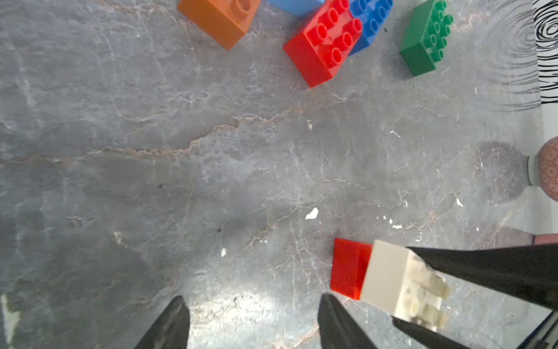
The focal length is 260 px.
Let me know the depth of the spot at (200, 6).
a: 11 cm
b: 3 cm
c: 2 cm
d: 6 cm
a: 11 cm
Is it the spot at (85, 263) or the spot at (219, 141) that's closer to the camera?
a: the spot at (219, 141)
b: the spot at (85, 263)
b: the spot at (85, 263)
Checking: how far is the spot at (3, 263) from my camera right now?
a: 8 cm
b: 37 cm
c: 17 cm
a: 8 cm
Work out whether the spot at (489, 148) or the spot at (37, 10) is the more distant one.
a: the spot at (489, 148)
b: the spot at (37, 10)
a: the spot at (489, 148)
